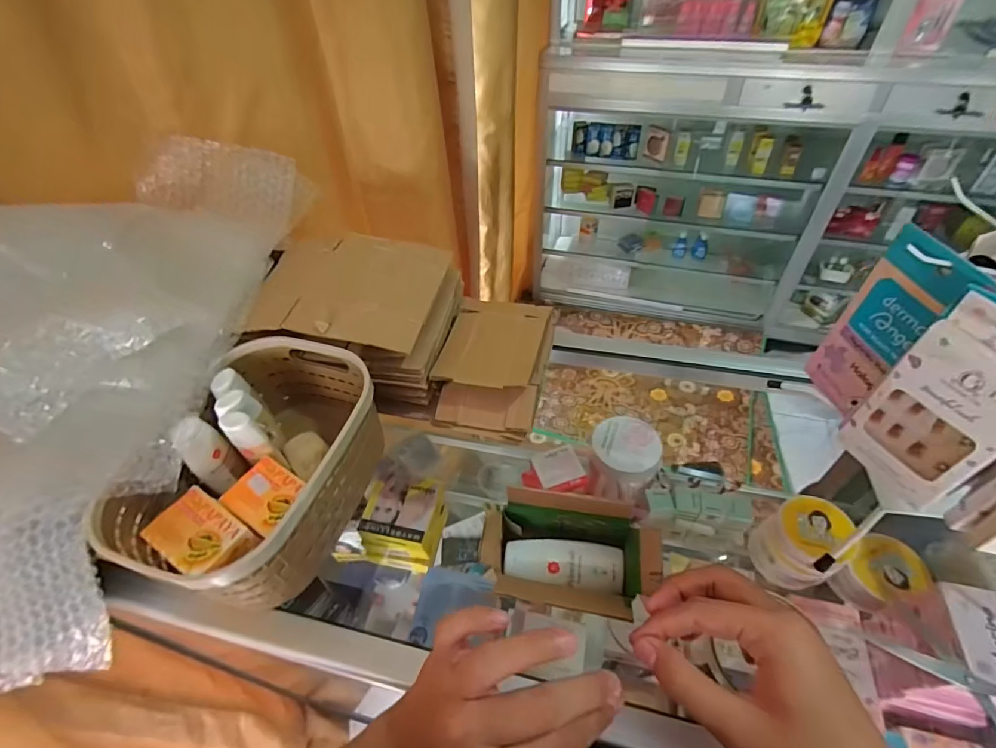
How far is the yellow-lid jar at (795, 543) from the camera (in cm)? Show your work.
Endpoints: (822, 499), (770, 584)
Actual size ≈ 12.3 cm
Size in pixels = √((822 - 770)² + (584 - 499)²) = 100 px
Focal length ≈ 470 px
Depth = focal length × actual size / size in pixels = 470 × 12.3 / 100 = 57.8 cm
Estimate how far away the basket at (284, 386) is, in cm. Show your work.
Endpoints: (353, 352), (157, 580)
Actual size ≈ 26.9 cm
Size in pixels = √((353 - 157)² + (580 - 352)²) = 301 px
Depth = focal length × actual size / size in pixels = 470 × 26.9 / 301 = 42.0 cm
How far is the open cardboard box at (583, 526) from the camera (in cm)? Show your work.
Endpoints: (481, 543), (663, 577)
Actual size ≈ 14.5 cm
Size in pixels = √((663 - 481)² + (577 - 543)²) = 185 px
Depth = focal length × actual size / size in pixels = 470 × 14.5 / 185 = 36.8 cm
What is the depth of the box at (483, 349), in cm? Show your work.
Endpoints: (442, 348), (551, 348)
Actual size ≈ 11.4 cm
Size in pixels = 551 - 442 = 109 px
Depth = focal length × actual size / size in pixels = 470 × 11.4 / 109 = 49.2 cm
